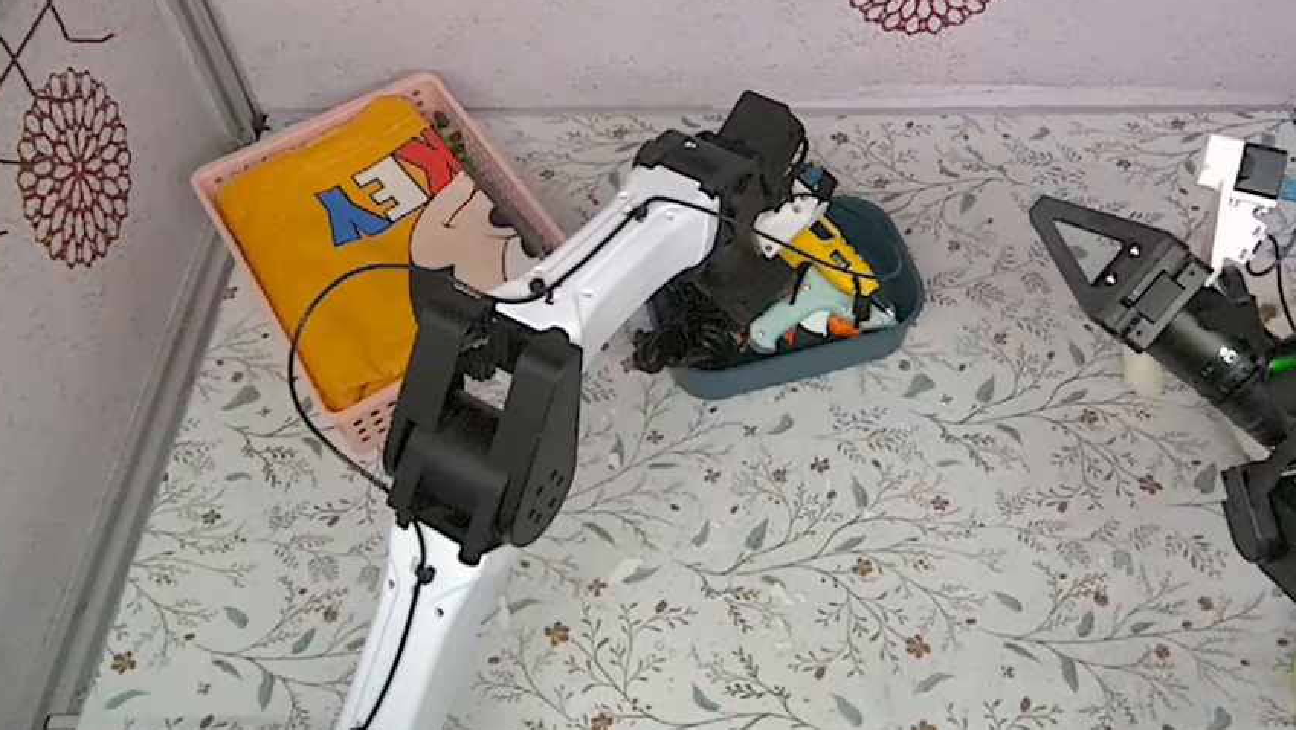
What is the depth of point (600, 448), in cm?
98.7
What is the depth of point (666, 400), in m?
1.02
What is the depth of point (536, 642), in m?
0.88
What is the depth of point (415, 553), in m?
0.63
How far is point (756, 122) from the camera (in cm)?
86.7
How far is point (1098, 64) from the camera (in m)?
1.26
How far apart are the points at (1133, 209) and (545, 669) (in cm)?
72.0
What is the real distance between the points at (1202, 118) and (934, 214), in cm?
34.4
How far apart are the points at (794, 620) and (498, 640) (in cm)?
23.0
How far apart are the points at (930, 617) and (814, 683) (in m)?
0.11
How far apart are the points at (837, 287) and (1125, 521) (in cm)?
30.9
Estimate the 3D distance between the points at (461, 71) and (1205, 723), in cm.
92.7
